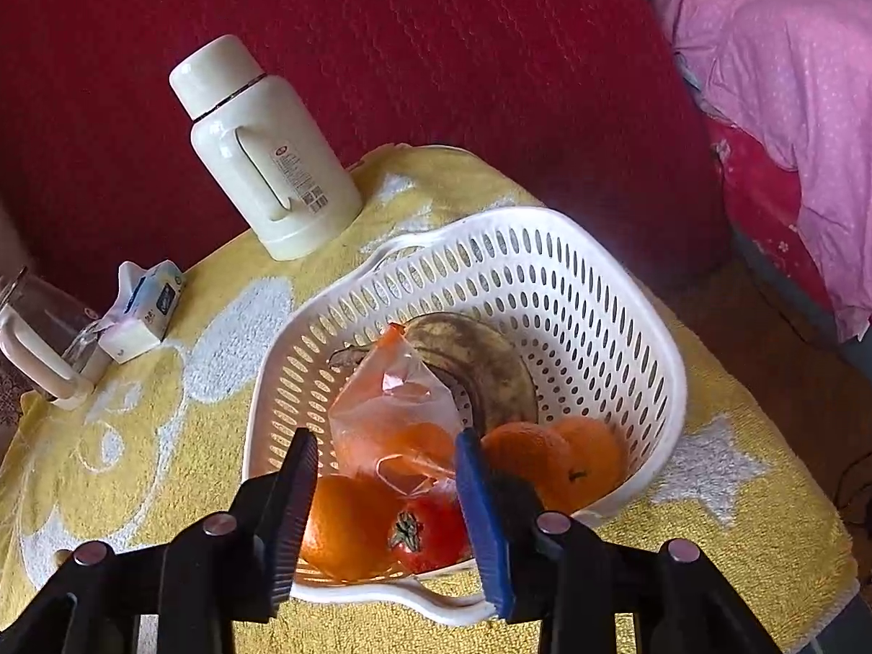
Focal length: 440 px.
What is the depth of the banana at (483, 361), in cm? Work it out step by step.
Actual size ≈ 3.1 cm
Edge pixels: (457, 382), (509, 342)
Size in the image = √((509 - 457)² + (382 - 342)²) = 66 px
Depth = focal length · actual size / size in the image = 440 · 3.1 / 66 = 20.7 cm
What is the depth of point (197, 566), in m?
0.065
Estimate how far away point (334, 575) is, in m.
0.137
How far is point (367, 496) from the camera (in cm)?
14.7
